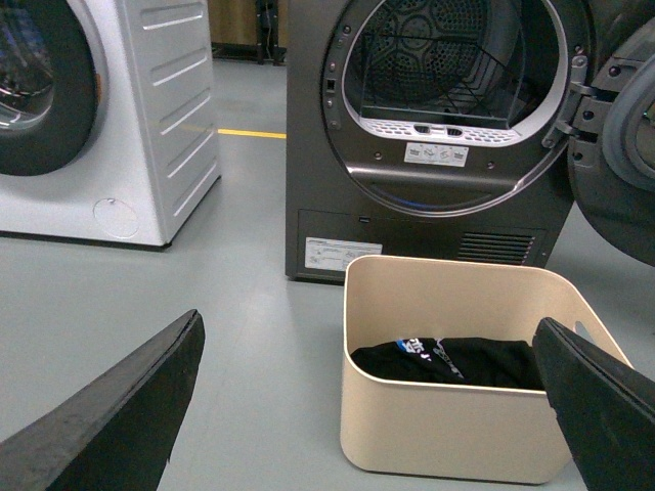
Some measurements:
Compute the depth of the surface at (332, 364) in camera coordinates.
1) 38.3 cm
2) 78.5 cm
2)
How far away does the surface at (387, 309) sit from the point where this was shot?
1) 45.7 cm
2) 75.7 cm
2)
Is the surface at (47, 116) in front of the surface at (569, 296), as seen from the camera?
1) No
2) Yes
1)
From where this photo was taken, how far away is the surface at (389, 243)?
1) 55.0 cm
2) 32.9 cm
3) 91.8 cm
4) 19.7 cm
3)
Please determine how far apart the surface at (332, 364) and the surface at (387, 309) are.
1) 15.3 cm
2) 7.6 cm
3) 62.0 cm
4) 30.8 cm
1)
